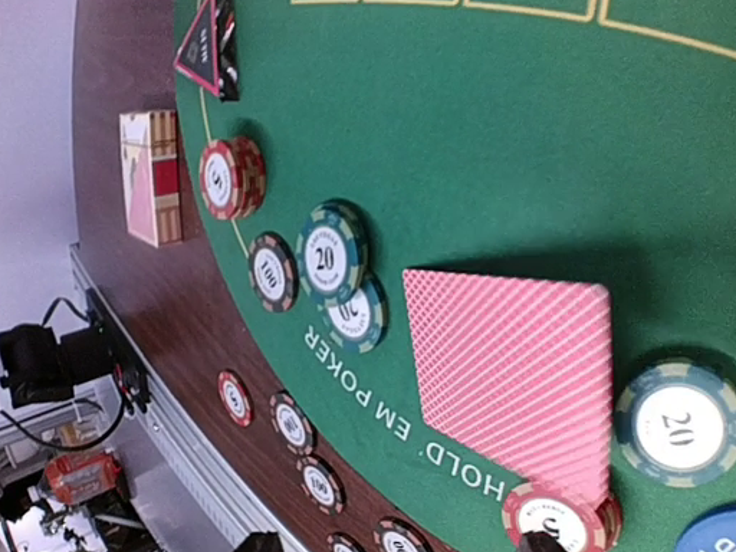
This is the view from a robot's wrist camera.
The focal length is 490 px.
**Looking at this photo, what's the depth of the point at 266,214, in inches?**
~9.3 in

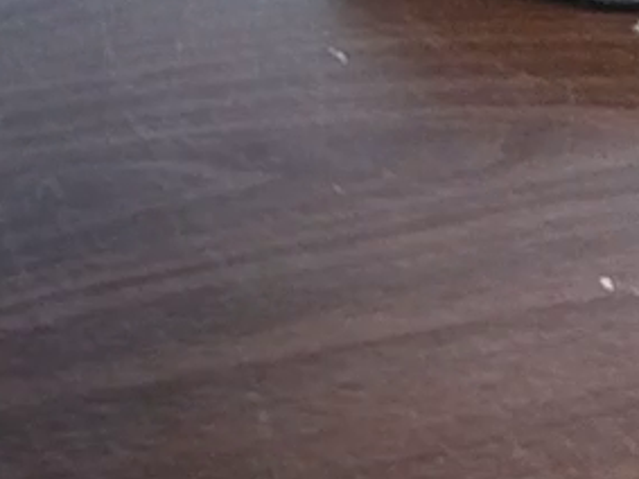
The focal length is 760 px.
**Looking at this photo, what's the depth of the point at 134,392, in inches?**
~6.0 in

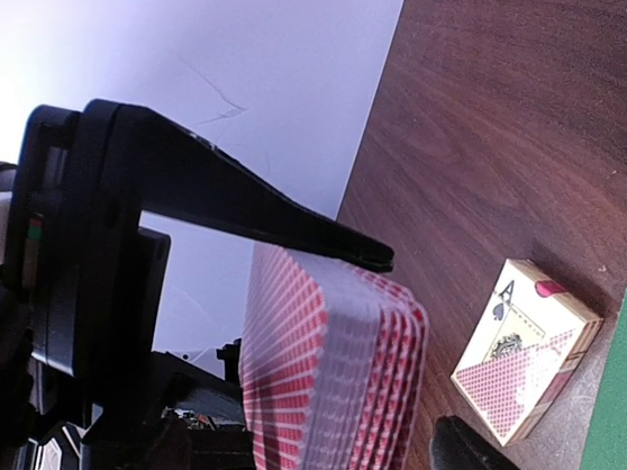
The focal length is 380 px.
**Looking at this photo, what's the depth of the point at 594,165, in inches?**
~6.4 in

